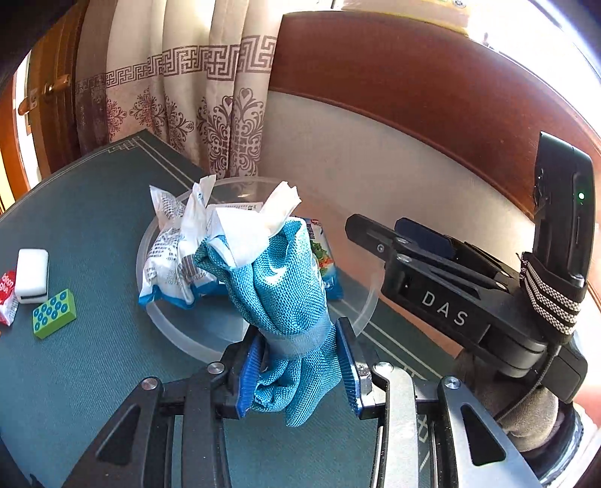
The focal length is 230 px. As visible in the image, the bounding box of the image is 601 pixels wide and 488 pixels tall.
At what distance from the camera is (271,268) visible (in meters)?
0.084

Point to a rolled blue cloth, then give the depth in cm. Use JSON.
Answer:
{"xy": [289, 296], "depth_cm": 8.5}

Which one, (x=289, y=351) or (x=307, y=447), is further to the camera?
(x=307, y=447)

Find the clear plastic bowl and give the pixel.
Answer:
(360, 311)

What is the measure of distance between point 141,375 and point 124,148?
1.552 feet

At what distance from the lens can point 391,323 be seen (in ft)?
0.718

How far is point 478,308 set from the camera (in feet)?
0.219

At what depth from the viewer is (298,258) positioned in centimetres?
8.5

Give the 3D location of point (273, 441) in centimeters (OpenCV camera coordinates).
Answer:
(-2.1, 12.7, 13.0)

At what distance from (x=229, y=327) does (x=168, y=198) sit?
123 millimetres

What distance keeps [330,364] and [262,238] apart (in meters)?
0.070

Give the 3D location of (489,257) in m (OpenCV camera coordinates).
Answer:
(0.141, -0.005, 0.133)

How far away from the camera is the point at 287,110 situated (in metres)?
0.238

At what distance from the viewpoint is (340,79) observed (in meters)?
0.173

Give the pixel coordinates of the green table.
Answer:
(75, 225)

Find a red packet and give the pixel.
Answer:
(7, 296)

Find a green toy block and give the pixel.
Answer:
(54, 313)

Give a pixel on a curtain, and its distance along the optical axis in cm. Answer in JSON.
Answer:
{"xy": [180, 112], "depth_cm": 27.3}

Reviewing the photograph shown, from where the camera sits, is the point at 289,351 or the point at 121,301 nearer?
the point at 289,351

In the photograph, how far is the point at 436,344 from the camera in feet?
0.694

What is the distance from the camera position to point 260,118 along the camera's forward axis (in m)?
0.238

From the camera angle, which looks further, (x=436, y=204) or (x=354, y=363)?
(x=436, y=204)

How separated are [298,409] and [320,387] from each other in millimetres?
18
